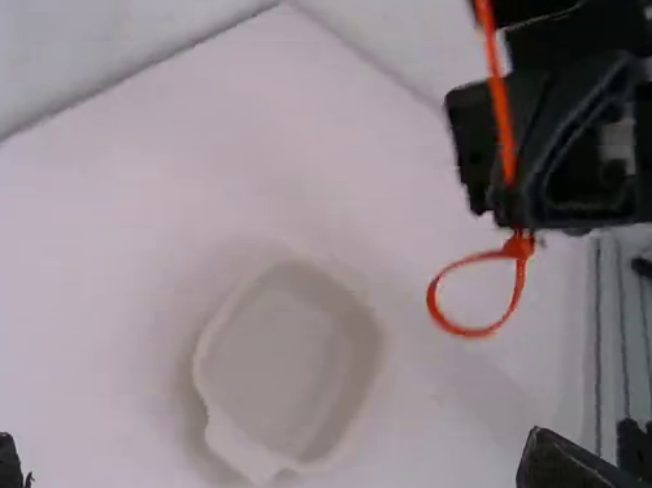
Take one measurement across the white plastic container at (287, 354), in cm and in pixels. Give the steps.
True size: about 14.5 cm
Opposite edges: (210, 325), (353, 420)
Size in the image = sqrt((353 - 210)^2 + (420 - 325)^2) = 172 px
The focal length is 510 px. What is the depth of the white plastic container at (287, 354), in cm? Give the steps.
Depth = focal length * true size / size in the image = 510 * 14.5 / 172 = 43.0 cm
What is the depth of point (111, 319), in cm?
41.3
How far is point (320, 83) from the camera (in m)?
0.782
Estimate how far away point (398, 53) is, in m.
0.866
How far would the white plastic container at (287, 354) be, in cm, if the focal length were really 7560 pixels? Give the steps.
Depth = focal length * true size / size in the image = 7560 * 14.5 / 172 = 637.3 cm
